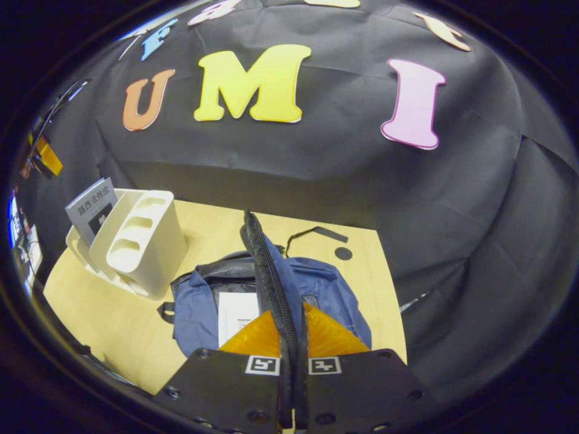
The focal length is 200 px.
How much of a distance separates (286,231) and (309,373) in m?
0.61

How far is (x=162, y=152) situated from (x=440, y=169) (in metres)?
0.96

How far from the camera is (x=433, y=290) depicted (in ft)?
2.27

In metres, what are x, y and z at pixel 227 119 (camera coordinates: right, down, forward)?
(-0.194, -0.353, 0.539)

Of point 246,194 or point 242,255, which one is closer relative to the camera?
point 242,255

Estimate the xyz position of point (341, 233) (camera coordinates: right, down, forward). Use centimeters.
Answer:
(17.7, 6.1, 66.2)

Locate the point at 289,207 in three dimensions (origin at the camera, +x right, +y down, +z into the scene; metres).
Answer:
(0.000, -0.038, 0.688)

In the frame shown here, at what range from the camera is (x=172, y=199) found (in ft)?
1.40

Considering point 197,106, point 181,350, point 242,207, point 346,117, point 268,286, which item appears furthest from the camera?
point 242,207

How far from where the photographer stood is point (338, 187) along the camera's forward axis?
23.13 inches

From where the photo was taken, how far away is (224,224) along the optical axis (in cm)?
66.1

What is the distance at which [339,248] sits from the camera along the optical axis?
60.1 centimetres

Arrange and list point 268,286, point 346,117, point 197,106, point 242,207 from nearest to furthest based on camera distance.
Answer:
1. point 268,286
2. point 346,117
3. point 197,106
4. point 242,207

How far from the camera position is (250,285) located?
418 mm

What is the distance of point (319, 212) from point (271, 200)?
0.17 meters

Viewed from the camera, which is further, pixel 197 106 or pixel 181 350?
pixel 197 106

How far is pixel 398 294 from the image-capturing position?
0.80 metres

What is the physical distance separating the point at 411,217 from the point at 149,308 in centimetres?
83.3

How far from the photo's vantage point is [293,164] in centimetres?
57.2

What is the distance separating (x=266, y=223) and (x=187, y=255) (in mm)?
293

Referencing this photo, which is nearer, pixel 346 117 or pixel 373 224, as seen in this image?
pixel 346 117

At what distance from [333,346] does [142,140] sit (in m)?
0.95

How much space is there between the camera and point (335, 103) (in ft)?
1.44
